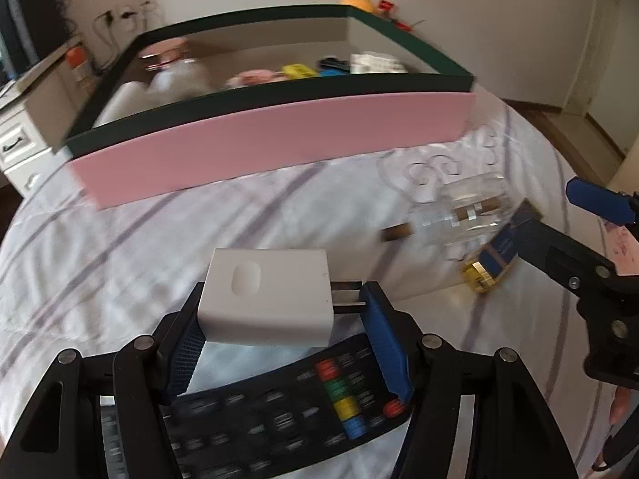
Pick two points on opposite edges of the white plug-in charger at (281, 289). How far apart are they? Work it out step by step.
Real size: about 3.8 cm
Edge pixels: (280, 346), (282, 249)
Size in pixels = sqrt((282 - 280)^2 + (346 - 249)^2) = 97 px
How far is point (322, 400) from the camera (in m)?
0.09
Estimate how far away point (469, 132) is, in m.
0.20
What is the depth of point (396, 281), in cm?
12.5
